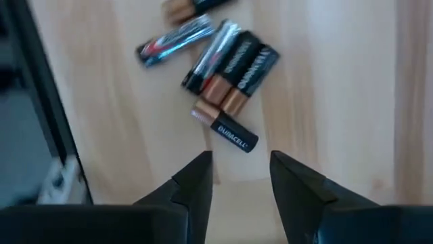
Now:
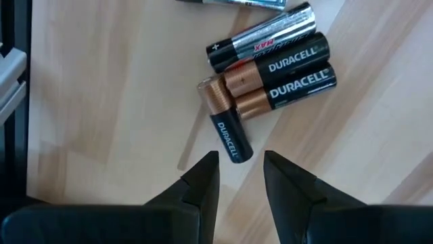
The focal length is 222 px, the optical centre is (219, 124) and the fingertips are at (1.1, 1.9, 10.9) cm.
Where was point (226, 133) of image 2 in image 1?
[228, 132]
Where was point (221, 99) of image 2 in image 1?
[210, 111]
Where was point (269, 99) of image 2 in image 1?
[242, 91]
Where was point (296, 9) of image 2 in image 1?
[220, 27]
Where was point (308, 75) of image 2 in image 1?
[254, 59]
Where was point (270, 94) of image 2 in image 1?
[239, 87]
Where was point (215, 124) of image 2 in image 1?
[216, 130]
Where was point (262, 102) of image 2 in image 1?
[239, 97]
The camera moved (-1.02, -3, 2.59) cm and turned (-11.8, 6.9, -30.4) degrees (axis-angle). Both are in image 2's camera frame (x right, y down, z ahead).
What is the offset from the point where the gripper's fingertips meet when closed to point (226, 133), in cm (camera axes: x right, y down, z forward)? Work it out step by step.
In image 1: (228, 132)
Lens distortion: small
With the camera's turn undone = (228, 132) rotated by (11.8, -6.9, 30.4) degrees = (209, 84)
Parallax in y = 84 - 133 = -49 px
Pixels from centre = 84 - 124 = -40 px
Depth = (focal length · move down - pixels from centre · move ahead) / parallax = (222 · (-3) - (-40) · 2.59) / (-49) = (-666 - (-103.6)) / (-49) = -562.4 / (-49) = 11.5 cm
Right of the camera = (x - centre x) · depth / focal length = (226 - 219) · 11.5 / 222 = 0.4 cm
Down from the camera = (y - centre y) · depth / focal length = (133 - 124) · 11.5 / 222 = 0.5 cm
Offset = (right, down, depth) - fingertips = (0.4, 0.5, 11.5) - (1.1, 1.9, 10.9) = (-0.7, -1.4, 0.6) cm
Would the fingertips close on that exact spot? maybe
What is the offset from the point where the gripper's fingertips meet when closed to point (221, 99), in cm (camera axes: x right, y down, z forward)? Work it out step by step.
In image 1: (210, 111)
Lens distortion: small
With the camera's turn undone = (210, 111) rotated by (11.8, -6.9, 30.4) degrees = (204, 56)
Parallax in y = 56 - 99 = -43 px
Pixels from centre = 56 - 124 = -68 px
Depth = (focal length · move down - pixels from centre · move ahead) / parallax = (222 · (-3) - (-68) · 2.59) / (-43) = (-666 - (-176.12)) / (-43) = -489.88 / (-43) = 11.4 cm
Right of the camera = (x - centre x) · depth / focal length = (221 - 219) · 11.4 / 222 = 0.1 cm
Down from the camera = (y - centre y) · depth / focal length = (99 - 124) · 11.4 / 222 = -1.3 cm
Offset = (right, down, depth) - fingertips = (0.1, -1.3, 11.4) - (1.1, 1.9, 10.9) = (-1.0, -3.2, 0.5) cm
Would the fingertips close on that exact spot? no
